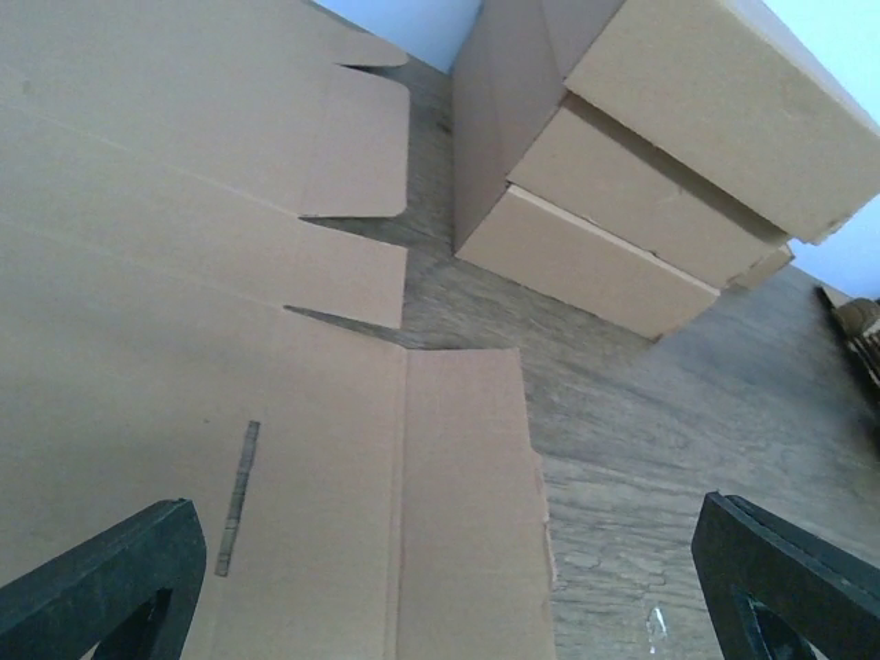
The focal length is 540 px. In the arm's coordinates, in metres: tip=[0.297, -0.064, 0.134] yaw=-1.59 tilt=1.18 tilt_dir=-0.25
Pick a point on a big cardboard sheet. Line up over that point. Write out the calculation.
Big cardboard sheet: at (139, 371)
Spot straight below the gripper: (268, 644)
Error right in the picture ≈ -0.068 m
Error up in the picture ≈ 0.087 m
Picture right, in the arm's axes = (cos(yaw), sin(yaw)) = (cos(-1.59), sin(-1.59)) = (-0.019, -1.000)
Picture up, in the arm's axes = (-sin(yaw), cos(yaw)) = (1.000, -0.019)
Move = error right × picture right + error up × picture up = -0.068 × (-0.019, -1.000) + 0.087 × (1.000, -0.019) = (0.088, 0.066) m
Target = tip + move = (0.297, -0.064) + (0.088, 0.066) = (0.385, 0.002) m
Distance to move = √(0.088² + 0.066²) = 0.110 m
Lined up to begin with (within 0.02 m)? 0.110 ≥ 0.02, so no
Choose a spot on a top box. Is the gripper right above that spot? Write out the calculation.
Top box: at (710, 79)
Spot straight below the gripper: (268, 644)
Error right in the picture ≈ 0.115 m
Error up in the picture ≈ 0.209 m
Picture right, in the arm's axes = (cos(yaw), sin(yaw)) = (cos(-1.59), sin(-1.59)) = (-0.019, -1.000)
Picture up, in the arm's axes = (-sin(yaw), cos(yaw)) = (1.000, -0.019)
Move = error right × picture right + error up × picture up = 0.115 × (-0.019, -1.000) + 0.209 × (1.000, -0.019) = (0.207, -0.119) m
Target = tip + move = (0.297, -0.064) + (0.207, -0.119) = (0.504, -0.183) m
Distance to move = √(0.207² + (-0.119)²) = 0.239 m
Lined up (within 0.02 m)? 0.239 ≥ 0.02, so no
